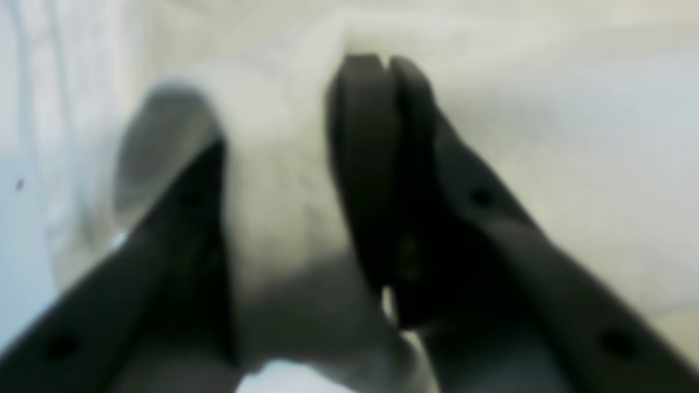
Along the camera's viewing axis, the point at (86, 114) is 19.2 centimetres out.
A straight line from the point at (86, 114) to the point at (99, 285) would be 13.2 centimetres long.
Relative to the camera, the point at (99, 285) sits at a depth of 7.5 centimetres.
